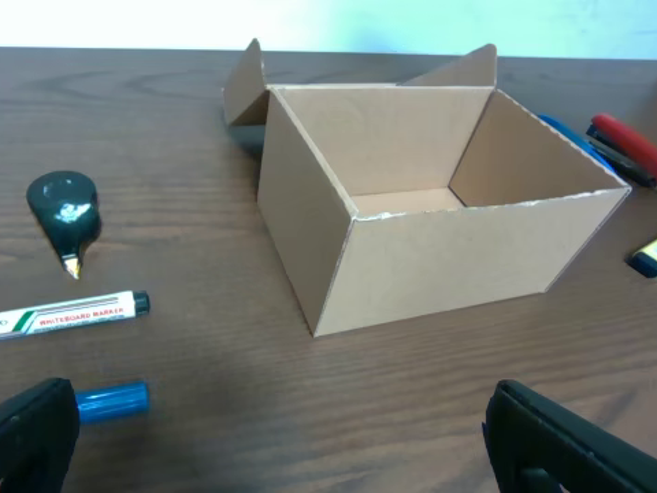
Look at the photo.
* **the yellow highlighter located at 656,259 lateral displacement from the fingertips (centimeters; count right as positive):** 30.9
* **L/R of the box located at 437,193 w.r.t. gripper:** right
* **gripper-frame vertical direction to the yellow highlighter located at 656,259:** down
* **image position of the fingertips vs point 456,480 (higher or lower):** higher
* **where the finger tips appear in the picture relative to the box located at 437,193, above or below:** below
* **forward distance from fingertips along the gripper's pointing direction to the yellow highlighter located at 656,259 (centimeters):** 24.8
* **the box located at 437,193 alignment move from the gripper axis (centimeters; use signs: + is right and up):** 14.6, -6.4
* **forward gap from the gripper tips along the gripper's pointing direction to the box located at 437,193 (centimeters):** 31.9
